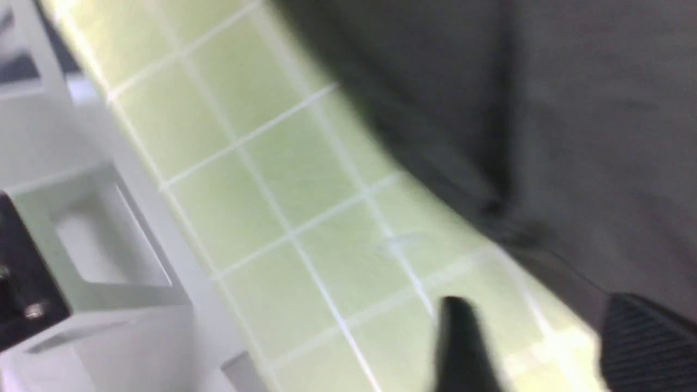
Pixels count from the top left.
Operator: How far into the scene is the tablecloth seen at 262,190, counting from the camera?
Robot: 229 millimetres
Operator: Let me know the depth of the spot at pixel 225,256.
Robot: 232 millimetres
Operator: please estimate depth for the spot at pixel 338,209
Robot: 226 millimetres
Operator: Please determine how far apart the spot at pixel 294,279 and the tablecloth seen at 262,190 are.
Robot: 44 millimetres
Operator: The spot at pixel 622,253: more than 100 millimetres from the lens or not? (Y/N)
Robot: Y
